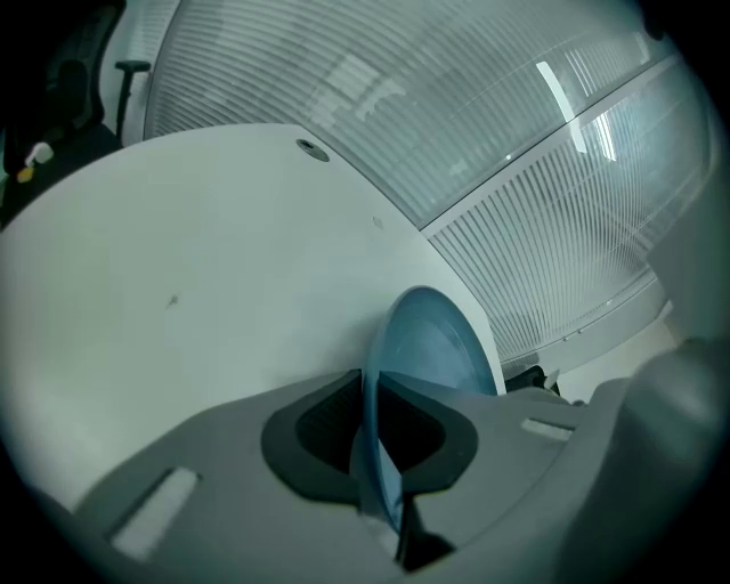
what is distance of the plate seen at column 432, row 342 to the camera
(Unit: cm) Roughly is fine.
The depth is 18 centimetres.
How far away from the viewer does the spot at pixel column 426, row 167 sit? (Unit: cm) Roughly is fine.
Roughly 33 centimetres.
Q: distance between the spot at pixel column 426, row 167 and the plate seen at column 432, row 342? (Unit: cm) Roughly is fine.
Close to 38 centimetres.
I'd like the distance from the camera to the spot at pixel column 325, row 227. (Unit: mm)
Estimated at 168 millimetres.
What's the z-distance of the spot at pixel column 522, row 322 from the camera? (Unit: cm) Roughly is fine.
That's 63 centimetres.
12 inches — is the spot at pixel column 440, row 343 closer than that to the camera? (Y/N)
Y
